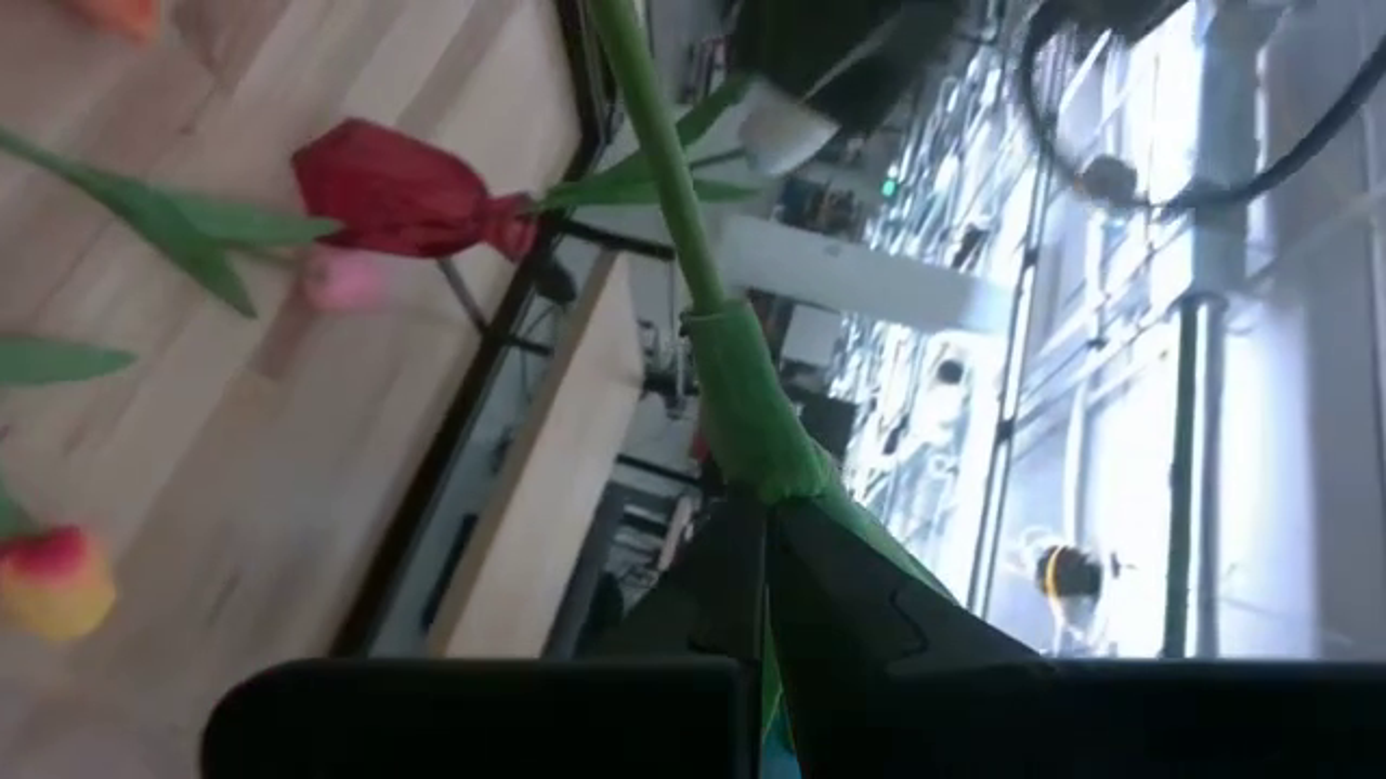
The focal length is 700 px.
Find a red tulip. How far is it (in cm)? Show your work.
Location: (412, 204)
Edges: (297, 176), (529, 207)
Size in the image = √((529 - 297)² + (207 - 176)²) = 234 px
Real size ≈ 11.4 cm
Distance = focal length · real size / size in the image = 700 · 11.4 / 234 = 34.1 cm
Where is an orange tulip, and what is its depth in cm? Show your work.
Location: (55, 572)
Edges: (58, 526), (58, 639)
Size in the image = 639 - 526 = 113 px
Real size ≈ 4.3 cm
Distance = focal length · real size / size in the image = 700 · 4.3 / 113 = 26.6 cm
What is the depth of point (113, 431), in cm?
28.8
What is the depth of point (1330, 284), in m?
2.48
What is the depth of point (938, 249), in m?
3.82
